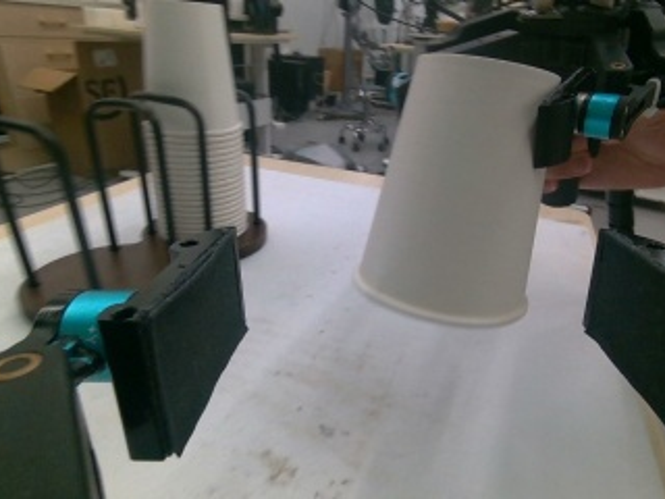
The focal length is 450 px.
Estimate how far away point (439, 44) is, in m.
0.224
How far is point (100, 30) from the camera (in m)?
2.025
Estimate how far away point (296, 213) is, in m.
0.492
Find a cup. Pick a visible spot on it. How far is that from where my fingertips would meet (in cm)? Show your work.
Where the fingertips would meet: at (415, 274), depth ≈ 11.2 cm
Cup: at (451, 198), depth ≈ 16.0 cm
Forward = object depth - fingertip depth = 16.0 - 11.2 = 4.8 cm
Right of the fingertips ≈ 1.8 cm
Down from the fingertips ≈ -2.4 cm
Total distance = √(forward² + right² + down²) = √(4.8² + 1.8² + (-2.4)²) = 5.7 cm
